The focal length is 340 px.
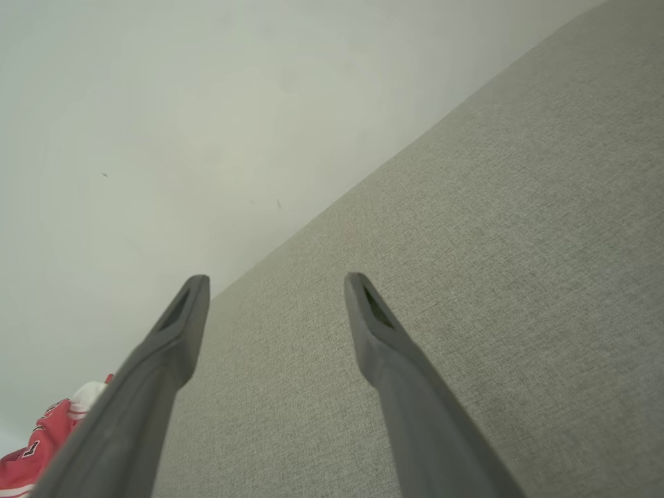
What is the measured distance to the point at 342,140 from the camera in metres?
0.573

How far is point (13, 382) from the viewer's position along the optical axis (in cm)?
76.8

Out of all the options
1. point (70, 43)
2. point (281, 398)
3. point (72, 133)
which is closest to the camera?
point (281, 398)

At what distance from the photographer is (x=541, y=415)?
155 millimetres

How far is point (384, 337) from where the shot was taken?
8.6 centimetres

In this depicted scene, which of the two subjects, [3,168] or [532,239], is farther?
[3,168]

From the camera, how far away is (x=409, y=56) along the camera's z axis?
20.73 inches

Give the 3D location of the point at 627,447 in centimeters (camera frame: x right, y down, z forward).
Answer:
(11.3, 7.6, 13.2)

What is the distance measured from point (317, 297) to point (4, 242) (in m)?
0.698

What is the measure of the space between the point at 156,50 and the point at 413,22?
367 millimetres

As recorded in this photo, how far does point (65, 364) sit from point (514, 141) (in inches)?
39.86

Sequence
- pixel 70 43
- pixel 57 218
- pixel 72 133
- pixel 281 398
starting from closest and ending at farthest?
pixel 281 398 < pixel 70 43 < pixel 72 133 < pixel 57 218

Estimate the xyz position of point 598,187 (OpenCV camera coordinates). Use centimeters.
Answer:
(15.2, -3.5, 21.3)

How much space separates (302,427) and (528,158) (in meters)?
0.249

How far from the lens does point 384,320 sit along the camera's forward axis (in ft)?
0.305

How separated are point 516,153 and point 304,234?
0.242 meters

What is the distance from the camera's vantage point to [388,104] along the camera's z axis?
55.5 cm

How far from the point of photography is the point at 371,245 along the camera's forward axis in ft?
1.022

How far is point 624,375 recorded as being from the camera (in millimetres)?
148

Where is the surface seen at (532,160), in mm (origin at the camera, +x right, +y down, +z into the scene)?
(141, -62, 262)

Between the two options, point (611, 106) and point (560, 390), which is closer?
point (560, 390)

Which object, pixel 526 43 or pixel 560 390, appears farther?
pixel 526 43
